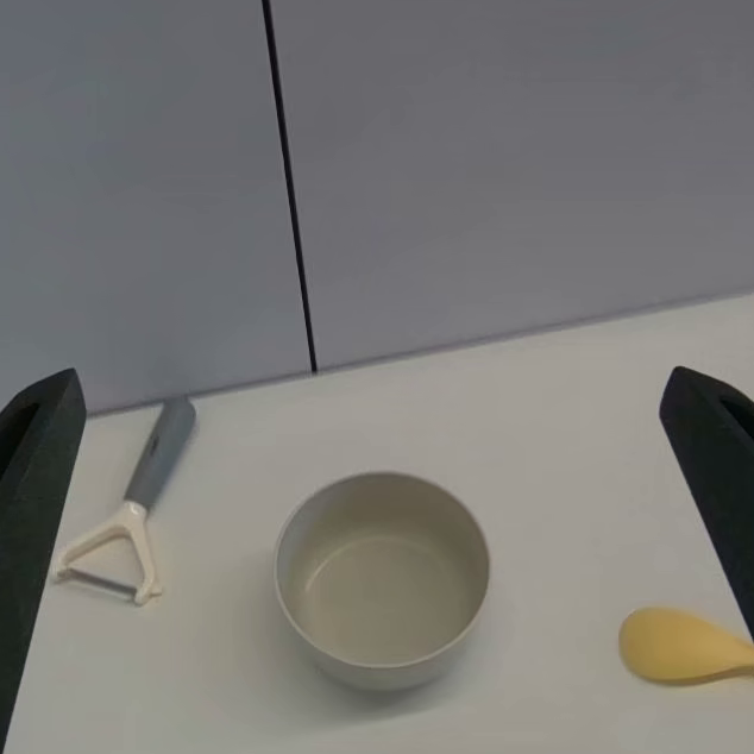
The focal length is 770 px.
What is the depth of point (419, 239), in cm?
48.3
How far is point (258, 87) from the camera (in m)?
0.390
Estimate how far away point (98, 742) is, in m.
0.419
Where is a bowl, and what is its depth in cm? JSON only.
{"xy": [379, 544], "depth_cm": 45.2}
